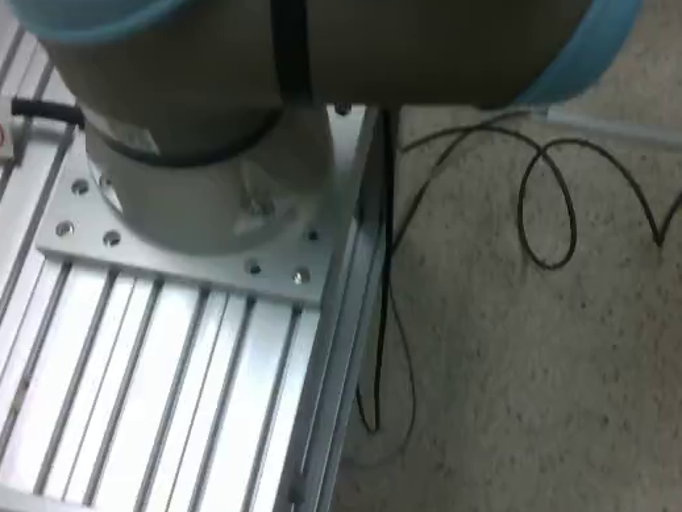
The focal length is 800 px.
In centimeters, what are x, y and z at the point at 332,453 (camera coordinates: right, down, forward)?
(-1.2, 28.7, 116.4)

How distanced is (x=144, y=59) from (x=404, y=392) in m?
1.053

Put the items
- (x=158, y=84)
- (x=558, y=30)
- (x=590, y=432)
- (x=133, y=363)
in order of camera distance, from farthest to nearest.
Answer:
1. (x=590, y=432)
2. (x=133, y=363)
3. (x=158, y=84)
4. (x=558, y=30)

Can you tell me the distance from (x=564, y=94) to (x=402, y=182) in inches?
44.30

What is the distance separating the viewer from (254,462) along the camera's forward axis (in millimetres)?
487

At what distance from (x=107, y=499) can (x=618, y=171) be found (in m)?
1.229

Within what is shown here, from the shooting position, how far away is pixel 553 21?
325 mm

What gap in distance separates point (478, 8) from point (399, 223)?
113.3 cm

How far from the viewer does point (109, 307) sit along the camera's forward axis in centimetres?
52.4

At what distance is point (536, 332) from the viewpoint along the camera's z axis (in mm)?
1372

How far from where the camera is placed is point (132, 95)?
0.368 metres

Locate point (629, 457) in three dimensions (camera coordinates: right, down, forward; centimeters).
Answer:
(46.6, 32.5, 129.5)

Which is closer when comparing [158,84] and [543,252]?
[158,84]

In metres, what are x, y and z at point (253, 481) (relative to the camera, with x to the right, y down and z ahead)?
(-0.053, 0.136, 0.484)

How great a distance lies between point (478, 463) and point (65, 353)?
0.918m

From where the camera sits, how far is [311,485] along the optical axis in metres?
1.109

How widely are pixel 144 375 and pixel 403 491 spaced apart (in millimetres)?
858

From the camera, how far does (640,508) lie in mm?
1267

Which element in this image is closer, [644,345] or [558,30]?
[558,30]

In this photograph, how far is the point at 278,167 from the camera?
47.9cm

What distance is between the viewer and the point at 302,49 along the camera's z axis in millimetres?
342

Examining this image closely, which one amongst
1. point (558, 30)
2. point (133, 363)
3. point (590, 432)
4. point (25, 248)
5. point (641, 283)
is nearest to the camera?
point (558, 30)

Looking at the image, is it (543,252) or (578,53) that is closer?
(578,53)
